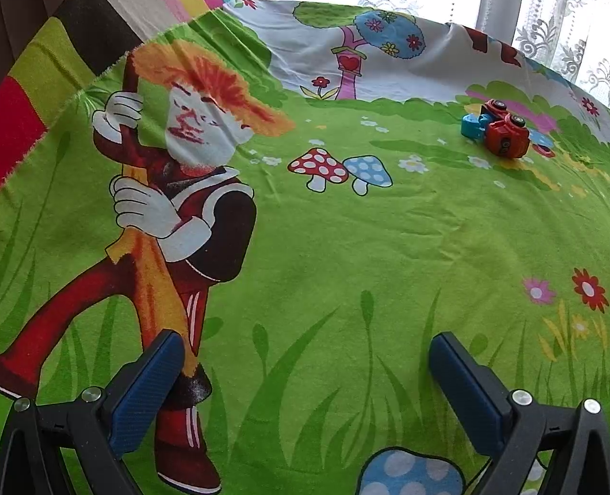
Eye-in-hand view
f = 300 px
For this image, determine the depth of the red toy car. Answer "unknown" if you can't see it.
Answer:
About 7.3in.
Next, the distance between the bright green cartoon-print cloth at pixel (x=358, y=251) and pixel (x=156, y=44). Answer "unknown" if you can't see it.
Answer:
About 7.3in.
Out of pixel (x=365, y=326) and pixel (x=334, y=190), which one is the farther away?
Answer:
Pixel (x=334, y=190).
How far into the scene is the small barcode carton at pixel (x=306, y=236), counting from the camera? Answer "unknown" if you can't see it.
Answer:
unknown
